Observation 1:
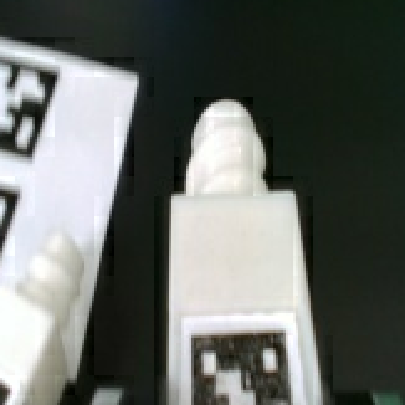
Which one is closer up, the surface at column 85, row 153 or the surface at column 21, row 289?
The surface at column 21, row 289
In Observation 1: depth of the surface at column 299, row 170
25.6 centimetres
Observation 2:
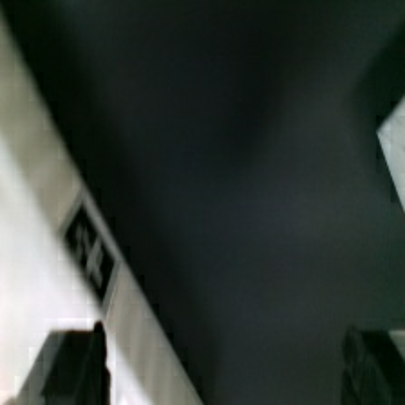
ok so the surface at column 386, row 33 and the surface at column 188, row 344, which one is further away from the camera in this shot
The surface at column 188, row 344
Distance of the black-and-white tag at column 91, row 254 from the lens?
12.6 centimetres
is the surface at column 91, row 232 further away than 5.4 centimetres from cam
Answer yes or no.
Yes
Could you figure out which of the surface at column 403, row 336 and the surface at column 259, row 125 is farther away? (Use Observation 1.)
The surface at column 259, row 125
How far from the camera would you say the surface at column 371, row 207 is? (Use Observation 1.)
24.8 centimetres
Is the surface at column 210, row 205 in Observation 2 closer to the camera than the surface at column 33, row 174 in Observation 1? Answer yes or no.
Yes
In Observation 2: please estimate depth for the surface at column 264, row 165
13.1 centimetres
